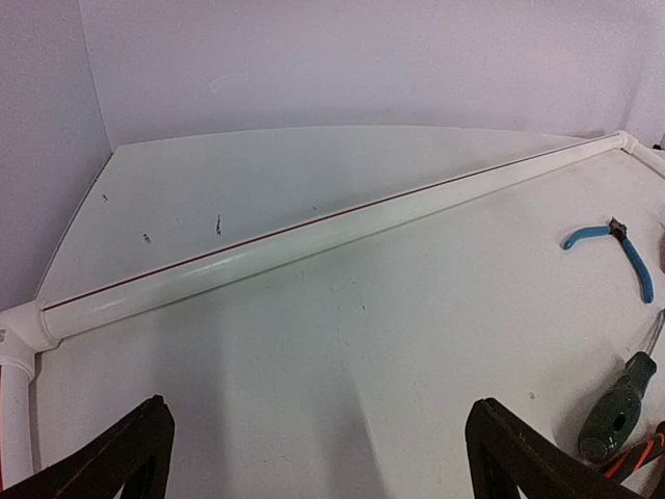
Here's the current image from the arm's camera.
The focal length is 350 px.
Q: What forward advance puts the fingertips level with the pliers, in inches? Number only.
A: 8.3
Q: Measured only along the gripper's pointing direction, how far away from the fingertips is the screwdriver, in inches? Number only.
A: 0.6
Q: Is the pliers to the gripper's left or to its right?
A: right
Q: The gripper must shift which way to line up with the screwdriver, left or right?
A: right
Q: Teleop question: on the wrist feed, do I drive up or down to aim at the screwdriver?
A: down
